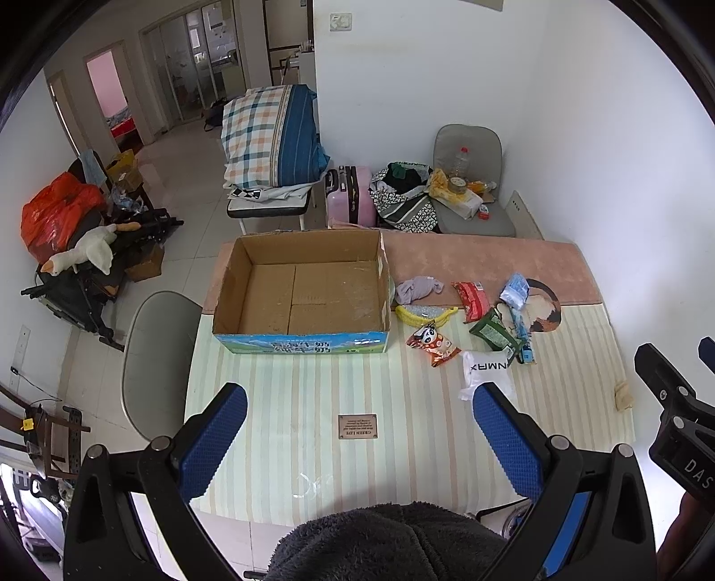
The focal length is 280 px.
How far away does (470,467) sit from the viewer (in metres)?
0.448

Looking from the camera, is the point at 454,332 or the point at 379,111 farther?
the point at 379,111

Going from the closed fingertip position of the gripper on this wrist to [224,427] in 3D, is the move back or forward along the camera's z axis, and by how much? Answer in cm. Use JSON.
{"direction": "back", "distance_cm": 4.1}

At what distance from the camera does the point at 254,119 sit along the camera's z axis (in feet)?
3.480

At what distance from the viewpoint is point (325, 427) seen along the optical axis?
495 mm

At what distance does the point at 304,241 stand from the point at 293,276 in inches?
3.80

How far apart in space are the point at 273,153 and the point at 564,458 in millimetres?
1398

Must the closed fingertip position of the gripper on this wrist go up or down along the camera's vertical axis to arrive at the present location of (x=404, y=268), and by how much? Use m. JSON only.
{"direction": "up", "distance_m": 0.124}

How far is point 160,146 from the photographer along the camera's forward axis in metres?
2.762

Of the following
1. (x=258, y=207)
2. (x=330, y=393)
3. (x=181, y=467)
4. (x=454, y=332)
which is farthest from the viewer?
(x=258, y=207)

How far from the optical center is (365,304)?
2.062 feet

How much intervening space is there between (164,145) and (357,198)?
375.9cm

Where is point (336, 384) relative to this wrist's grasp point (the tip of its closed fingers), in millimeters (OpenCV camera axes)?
(-47, 130, 410)

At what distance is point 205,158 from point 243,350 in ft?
9.545

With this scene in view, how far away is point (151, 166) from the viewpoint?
246.5 cm

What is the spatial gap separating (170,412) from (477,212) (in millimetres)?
1441

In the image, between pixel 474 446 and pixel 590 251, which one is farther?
pixel 590 251

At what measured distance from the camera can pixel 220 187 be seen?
205.6 cm

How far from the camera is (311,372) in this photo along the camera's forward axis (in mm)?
552

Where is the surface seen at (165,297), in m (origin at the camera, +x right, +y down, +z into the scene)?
(-0.474, -0.013, 0.545)

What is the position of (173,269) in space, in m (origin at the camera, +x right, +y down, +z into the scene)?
(-1.311, -0.239, 1.598)

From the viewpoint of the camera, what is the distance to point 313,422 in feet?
1.639

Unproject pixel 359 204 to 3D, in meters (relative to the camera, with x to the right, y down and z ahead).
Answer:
(-0.003, -0.461, 1.223)

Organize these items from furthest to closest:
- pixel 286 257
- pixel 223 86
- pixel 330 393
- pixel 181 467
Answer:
pixel 223 86 > pixel 286 257 > pixel 330 393 > pixel 181 467

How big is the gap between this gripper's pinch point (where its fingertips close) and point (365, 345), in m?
0.398

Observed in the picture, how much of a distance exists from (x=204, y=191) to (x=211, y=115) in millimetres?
1818

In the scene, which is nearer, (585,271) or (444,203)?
(585,271)
